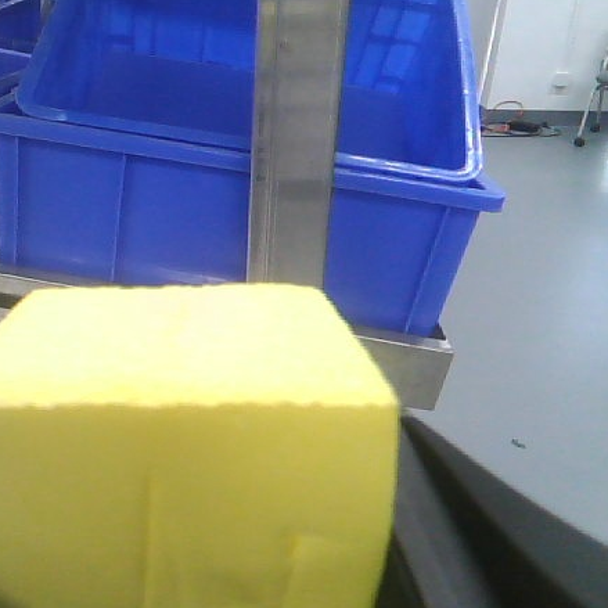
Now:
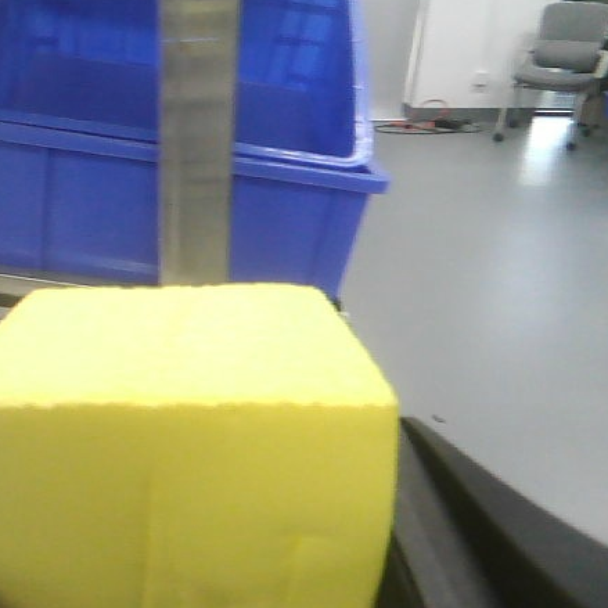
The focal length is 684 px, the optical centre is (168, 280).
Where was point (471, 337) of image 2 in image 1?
[551, 355]
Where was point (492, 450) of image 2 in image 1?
[574, 479]
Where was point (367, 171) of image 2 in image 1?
[479, 186]
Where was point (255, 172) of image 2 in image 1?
[352, 184]
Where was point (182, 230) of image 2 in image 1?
[271, 246]
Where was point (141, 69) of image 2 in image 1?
[221, 69]
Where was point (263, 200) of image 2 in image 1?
[359, 214]
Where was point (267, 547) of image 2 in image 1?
moved
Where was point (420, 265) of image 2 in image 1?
[494, 275]
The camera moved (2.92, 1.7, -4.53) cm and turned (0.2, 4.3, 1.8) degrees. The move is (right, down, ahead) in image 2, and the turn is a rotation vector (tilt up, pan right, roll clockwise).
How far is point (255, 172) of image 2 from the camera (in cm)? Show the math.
Match in image 1: (352, 184)
Lens distortion: small
Without the rotation = (352, 184) rotated by (-0.2, -4.3, -1.8) degrees = (295, 183)
Disparity in x = 295 - 255 = 40 px
Pixels from centre = 295 - 168 = 127 px
Depth = (focal length × move right - pixels from centre × move ahead) / disparity = (684 × 2.92 - 127 × (-4.53)) / 40 = (1997.28 - (-575.31)) / 40 = 2572.59 / 40 = 64.3 cm
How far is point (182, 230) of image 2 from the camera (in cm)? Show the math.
Match in image 1: (271, 246)
Lens distortion: small
Without the rotation = (271, 246) rotated by (-0.2, -4.3, -1.8) degrees = (218, 246)
Disparity in x = 218 - 182 = 36 px
Pixels from centre = 218 - 168 = 50 px
Depth = (focal length × move right - pixels from centre × move ahead) / disparity = (684 × 2.92 - 50 × (-4.53)) / 36 = (1997.28 - (-226.5)) / 36 = 2223.78 / 36 = 61.8 cm
